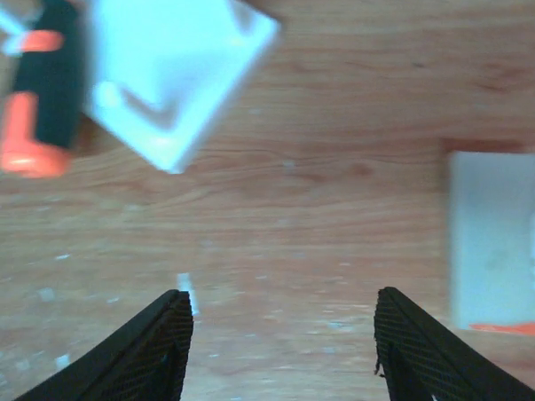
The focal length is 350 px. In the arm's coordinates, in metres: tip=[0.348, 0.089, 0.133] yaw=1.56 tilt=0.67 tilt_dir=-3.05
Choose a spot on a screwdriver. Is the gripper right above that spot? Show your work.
Screwdriver: pixel (44, 101)
Going straight down, the gripper lands at: (303, 279)
Error right in the image ≈ -0.142 m
Error up in the image ≈ 0.100 m
Image right, in the arm's axes = (cos(yaw), sin(yaw)) = (cos(1.56), sin(1.56)) = (0.011, 1.000)
Image up, in the arm's axes = (-sin(yaw), cos(yaw)) = (-1.000, 0.011)
Move = error right × image right + error up × image up = -0.142 × (0.011, 1.000) + 0.100 × (-1.000, 0.011) = (-0.102, -0.141) m
Target = tip + move = (0.348, 0.089) + (-0.102, -0.141) = (0.246, -0.052) m
Length of the move = √((-0.102)² + (-0.141)²) = 0.174 m
Lined up (within 0.02 m)? 0.174 ≥ 0.02, so no
